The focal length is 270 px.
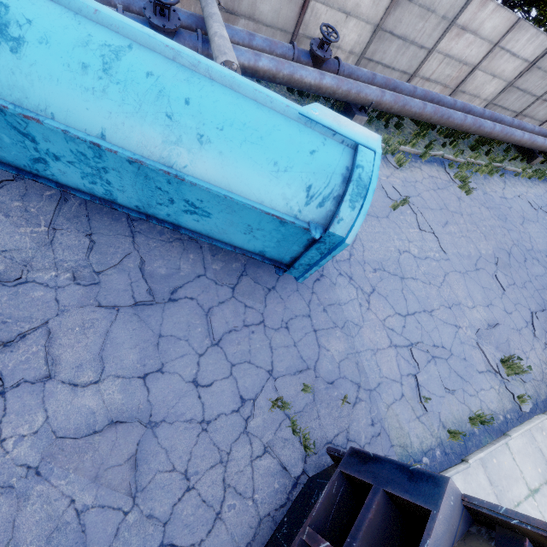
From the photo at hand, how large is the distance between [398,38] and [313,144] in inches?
411

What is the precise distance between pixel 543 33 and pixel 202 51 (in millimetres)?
14668

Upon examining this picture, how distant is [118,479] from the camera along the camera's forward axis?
346 centimetres

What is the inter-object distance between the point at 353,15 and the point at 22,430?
1335 centimetres

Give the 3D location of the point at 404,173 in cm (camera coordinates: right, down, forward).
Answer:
(460, -352, 959)

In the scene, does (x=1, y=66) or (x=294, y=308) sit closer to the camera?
(x=1, y=66)

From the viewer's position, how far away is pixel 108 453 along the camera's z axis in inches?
138

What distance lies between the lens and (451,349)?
6.62 meters

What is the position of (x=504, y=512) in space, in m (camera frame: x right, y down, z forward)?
(2.00, 2.06, 2.36)

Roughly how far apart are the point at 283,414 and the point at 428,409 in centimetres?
312

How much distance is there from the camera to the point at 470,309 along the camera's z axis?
7551mm

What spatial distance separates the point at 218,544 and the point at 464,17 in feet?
54.0

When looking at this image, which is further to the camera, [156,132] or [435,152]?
[435,152]

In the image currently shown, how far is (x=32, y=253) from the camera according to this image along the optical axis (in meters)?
4.26

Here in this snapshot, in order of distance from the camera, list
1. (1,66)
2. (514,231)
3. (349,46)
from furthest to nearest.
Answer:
(514,231) > (349,46) > (1,66)

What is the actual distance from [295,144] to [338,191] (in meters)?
0.84

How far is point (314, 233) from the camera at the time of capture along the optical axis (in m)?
3.82

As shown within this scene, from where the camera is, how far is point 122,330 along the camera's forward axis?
13.9ft

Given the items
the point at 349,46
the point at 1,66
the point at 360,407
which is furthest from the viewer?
the point at 349,46

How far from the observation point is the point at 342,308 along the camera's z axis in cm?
598

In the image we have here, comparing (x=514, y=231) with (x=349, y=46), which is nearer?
(x=349, y=46)

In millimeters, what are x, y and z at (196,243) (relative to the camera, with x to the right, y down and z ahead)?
(-1528, -599, 5402)

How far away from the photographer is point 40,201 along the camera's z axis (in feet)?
15.1
